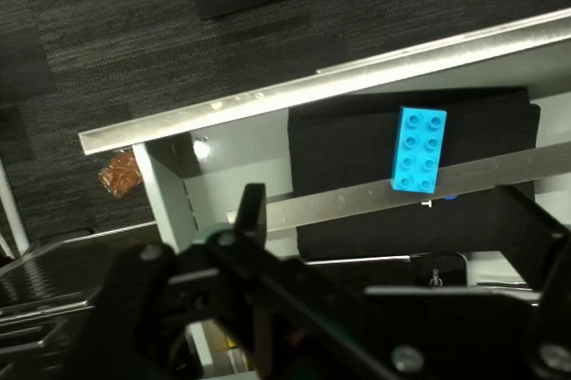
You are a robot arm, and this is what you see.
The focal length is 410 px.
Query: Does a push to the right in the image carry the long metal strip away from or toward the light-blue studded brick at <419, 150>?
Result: Away from
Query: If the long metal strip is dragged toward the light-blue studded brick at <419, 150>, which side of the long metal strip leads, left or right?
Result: Left
